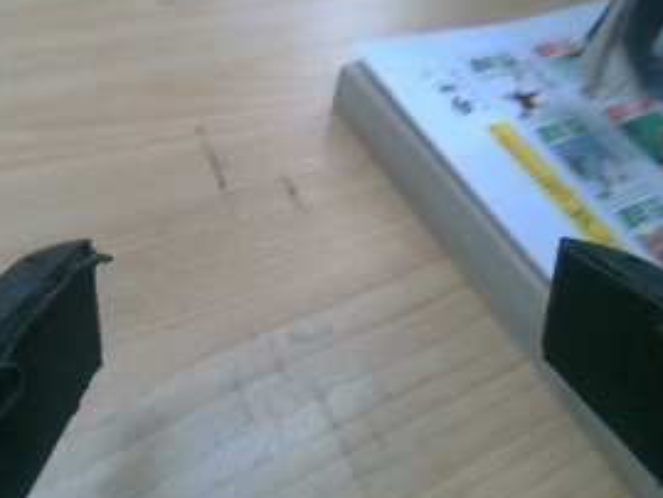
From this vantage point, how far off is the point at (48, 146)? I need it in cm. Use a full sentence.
The point at (48, 146) sits 17.1 centimetres from the camera.
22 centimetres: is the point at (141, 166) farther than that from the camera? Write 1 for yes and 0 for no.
0
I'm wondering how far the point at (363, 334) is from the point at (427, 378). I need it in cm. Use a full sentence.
The straight-line distance between the point at (427, 378) and the point at (363, 334) is 2.0 centimetres.
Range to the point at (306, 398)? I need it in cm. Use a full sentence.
The distance between the lens and the point at (306, 398) is 14.0 centimetres.
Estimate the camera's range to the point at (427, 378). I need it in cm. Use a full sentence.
The distance between the lens and the point at (427, 378) is 14.9 centimetres.
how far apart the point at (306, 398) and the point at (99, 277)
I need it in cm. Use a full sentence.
The real-world distance between the point at (306, 398) and the point at (99, 277) is approximately 6.8 centimetres.
